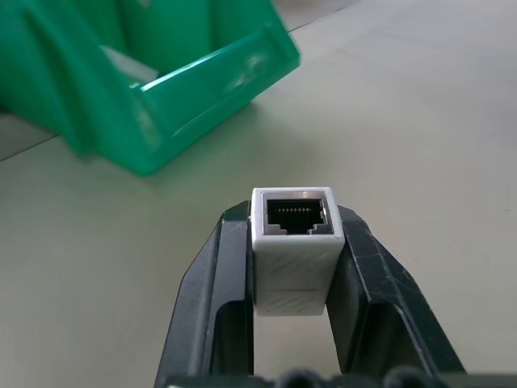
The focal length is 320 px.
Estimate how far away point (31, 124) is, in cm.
18.2
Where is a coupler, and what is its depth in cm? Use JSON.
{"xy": [294, 242], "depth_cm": 6.8}
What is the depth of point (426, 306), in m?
0.059
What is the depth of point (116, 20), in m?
0.221
